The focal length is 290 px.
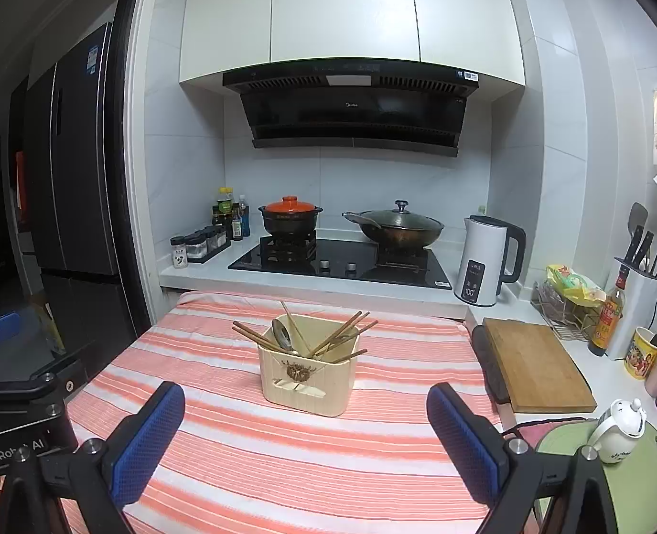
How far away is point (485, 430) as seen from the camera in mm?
77

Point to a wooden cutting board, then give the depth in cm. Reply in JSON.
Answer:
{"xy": [534, 365], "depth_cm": 47.5}

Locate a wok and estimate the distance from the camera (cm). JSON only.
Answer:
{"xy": [398, 231], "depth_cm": 92.4}

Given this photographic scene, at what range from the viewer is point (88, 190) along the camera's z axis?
2.637 feet

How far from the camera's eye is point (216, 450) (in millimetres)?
377

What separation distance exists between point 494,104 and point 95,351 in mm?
1455

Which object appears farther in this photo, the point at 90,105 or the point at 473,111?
the point at 473,111

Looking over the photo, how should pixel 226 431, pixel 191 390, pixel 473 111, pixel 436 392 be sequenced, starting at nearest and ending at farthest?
pixel 436 392
pixel 226 431
pixel 191 390
pixel 473 111

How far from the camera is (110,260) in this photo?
2.906 feet

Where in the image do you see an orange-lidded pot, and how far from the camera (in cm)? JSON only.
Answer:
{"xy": [291, 217], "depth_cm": 103.8}

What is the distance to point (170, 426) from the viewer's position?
0.09m

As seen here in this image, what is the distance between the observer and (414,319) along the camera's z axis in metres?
0.79

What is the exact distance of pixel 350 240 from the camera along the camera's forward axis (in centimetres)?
132.9

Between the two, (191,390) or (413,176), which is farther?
(413,176)

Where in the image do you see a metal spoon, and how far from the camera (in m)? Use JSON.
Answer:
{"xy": [282, 335], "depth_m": 0.531}

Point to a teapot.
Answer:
[620, 424]

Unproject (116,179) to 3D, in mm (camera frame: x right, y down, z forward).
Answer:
(-680, -307, 746)

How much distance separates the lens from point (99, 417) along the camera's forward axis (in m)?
0.38

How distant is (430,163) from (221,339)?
110.3 cm

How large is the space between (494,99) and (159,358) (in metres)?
1.52

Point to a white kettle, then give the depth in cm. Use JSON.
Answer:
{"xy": [489, 262], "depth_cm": 72.6}

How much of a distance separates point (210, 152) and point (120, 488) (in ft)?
4.51

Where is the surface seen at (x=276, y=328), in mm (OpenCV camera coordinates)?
(-94, 113, 524)
